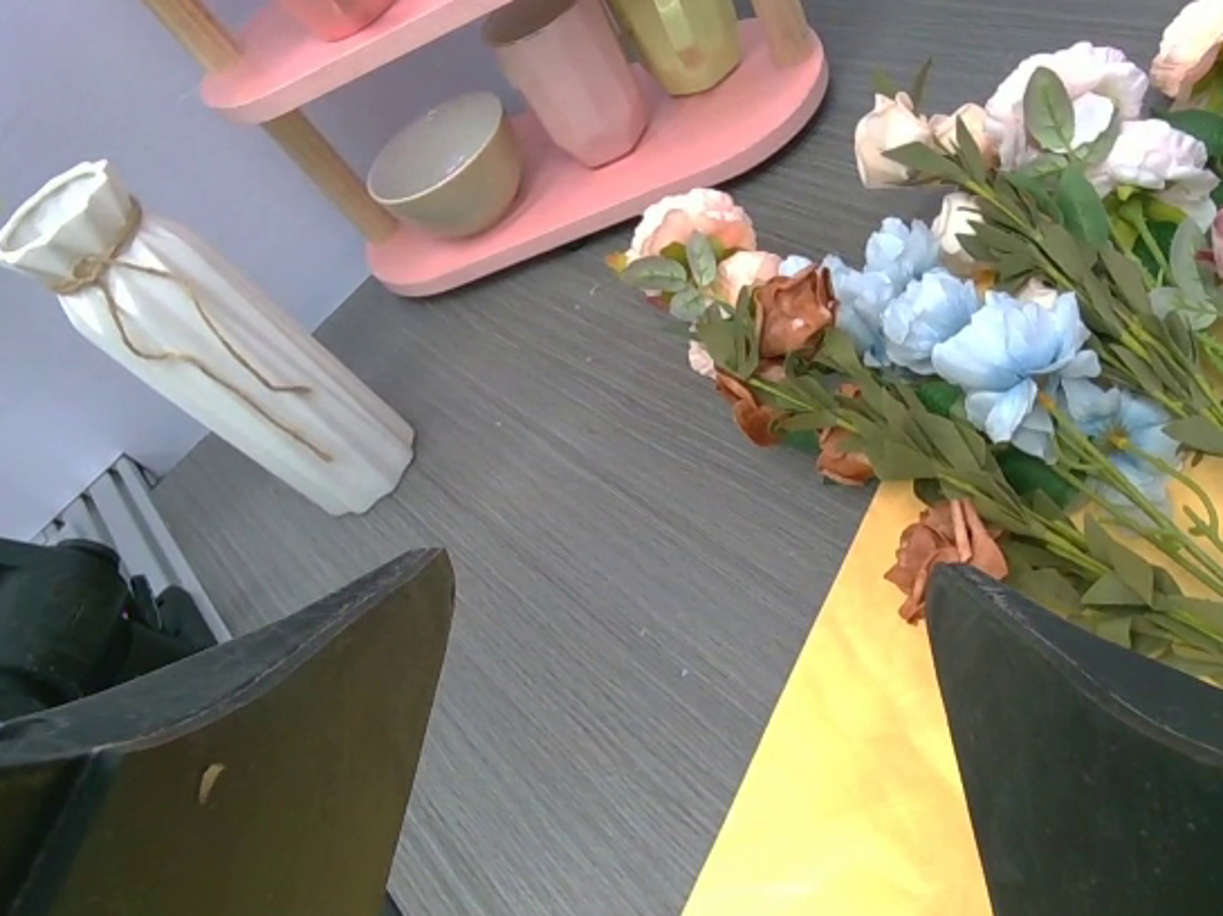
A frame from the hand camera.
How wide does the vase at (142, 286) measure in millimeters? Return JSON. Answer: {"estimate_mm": 78}
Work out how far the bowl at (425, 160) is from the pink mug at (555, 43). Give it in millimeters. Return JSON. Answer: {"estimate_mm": 164}
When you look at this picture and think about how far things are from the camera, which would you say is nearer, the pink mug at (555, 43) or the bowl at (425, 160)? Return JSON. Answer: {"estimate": "pink mug"}
